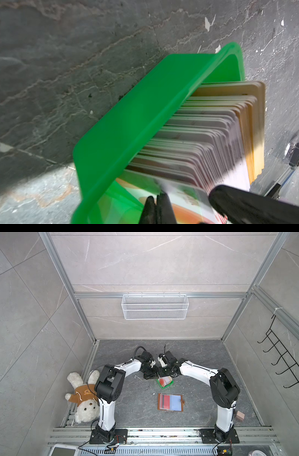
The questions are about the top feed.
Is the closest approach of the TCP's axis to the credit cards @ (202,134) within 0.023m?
No

